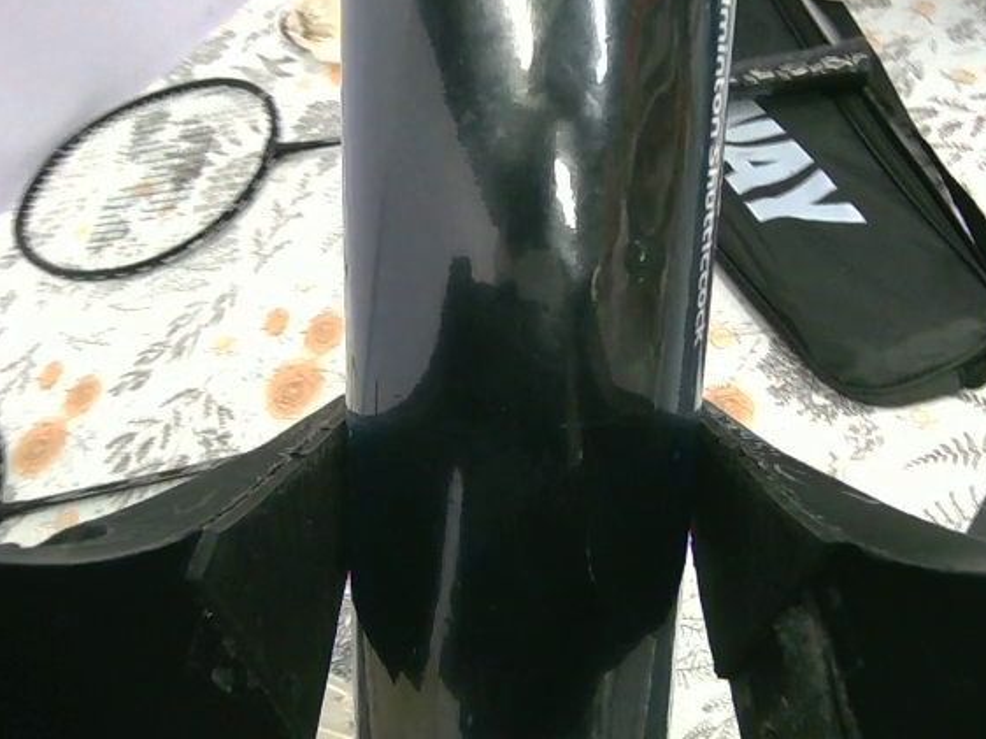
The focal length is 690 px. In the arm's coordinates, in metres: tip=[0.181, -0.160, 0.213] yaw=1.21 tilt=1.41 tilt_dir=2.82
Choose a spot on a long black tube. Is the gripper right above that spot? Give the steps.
Long black tube: pixel (537, 44)
Where the gripper would land: (521, 413)
Gap right in the picture ≈ 0.021 m
Gap up in the picture ≈ 0.014 m
Picture right, in the arm's axes = (cos(yaw), sin(yaw)) = (cos(1.21), sin(1.21)) = (0.353, 0.936)
Picture up, in the arm's axes = (-sin(yaw), cos(yaw)) = (-0.936, 0.353)
Move = gap right * picture right + gap up * picture up = 0.021 * (0.353, 0.936) + 0.014 * (-0.936, 0.353) = (-0.006, 0.025) m
Target = tip + move = (0.181, -0.160) + (-0.006, 0.025) = (0.175, -0.135) m
Length of the move = sqrt((-0.006)^2 + 0.025^2) = 0.026 m
Lined up (within 0.02 m)? 0.026 >= 0.02, so no
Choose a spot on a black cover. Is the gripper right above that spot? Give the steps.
Black cover: pixel (857, 246)
Where the gripper would land: (521, 413)
Gap right in the picture ≈ 0.134 m
Gap up in the picture ≈ 0.161 m
Picture right, in the arm's axes = (cos(yaw), sin(yaw)) = (cos(1.21), sin(1.21)) = (0.353, 0.936)
Picture up, in the arm's axes = (-sin(yaw), cos(yaw)) = (-0.936, 0.353)
Move = gap right * picture right + gap up * picture up = 0.134 * (0.353, 0.936) + 0.161 * (-0.936, 0.353) = (-0.103, 0.182) m
Target = tip + move = (0.181, -0.160) + (-0.103, 0.182) = (0.078, 0.022) m
Length of the move = sqrt((-0.103)^2 + 0.182^2) = 0.209 m
Lined up (within 0.02 m)? 0.209 >= 0.02, so no
